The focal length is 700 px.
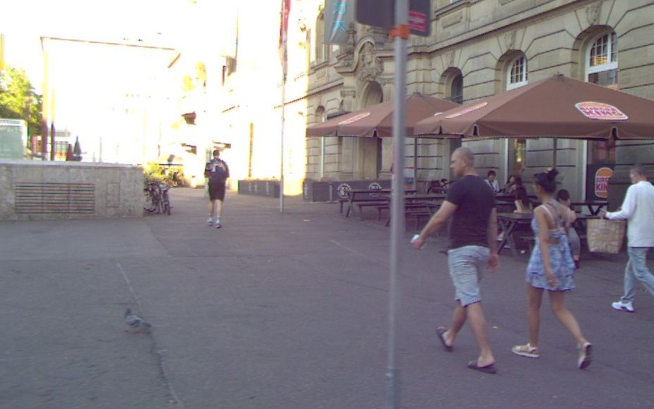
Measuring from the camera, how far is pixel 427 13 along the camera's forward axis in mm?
3202

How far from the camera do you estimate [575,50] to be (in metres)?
19.1

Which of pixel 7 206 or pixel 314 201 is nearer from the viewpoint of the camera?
pixel 7 206

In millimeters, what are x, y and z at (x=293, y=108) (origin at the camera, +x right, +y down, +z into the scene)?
(-2046, -5707, 43116)

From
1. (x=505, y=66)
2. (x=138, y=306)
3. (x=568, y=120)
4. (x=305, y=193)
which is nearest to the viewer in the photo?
(x=138, y=306)

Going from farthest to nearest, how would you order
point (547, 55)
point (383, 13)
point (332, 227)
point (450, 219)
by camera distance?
1. point (547, 55)
2. point (332, 227)
3. point (450, 219)
4. point (383, 13)

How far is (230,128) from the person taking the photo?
1904 inches

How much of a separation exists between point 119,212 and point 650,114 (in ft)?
42.3

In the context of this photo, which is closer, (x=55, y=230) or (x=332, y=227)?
(x=55, y=230)

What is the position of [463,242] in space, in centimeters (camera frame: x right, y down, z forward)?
(109, 29, 554)

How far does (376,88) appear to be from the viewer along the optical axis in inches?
1227

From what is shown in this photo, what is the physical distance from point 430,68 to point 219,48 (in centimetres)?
2383

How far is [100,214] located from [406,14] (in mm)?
15973

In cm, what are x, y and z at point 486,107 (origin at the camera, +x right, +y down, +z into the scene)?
(280, -163, 1208)

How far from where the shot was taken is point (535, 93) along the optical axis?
42.4 ft

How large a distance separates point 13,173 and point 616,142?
49.9ft

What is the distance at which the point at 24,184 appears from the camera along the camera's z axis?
59.0ft

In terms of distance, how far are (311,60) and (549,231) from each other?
34.9m

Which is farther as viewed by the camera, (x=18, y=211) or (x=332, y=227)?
(x=18, y=211)

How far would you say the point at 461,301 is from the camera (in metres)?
5.76

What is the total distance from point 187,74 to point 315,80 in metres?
22.0

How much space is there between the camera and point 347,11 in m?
3.07

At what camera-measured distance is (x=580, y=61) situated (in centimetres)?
1908
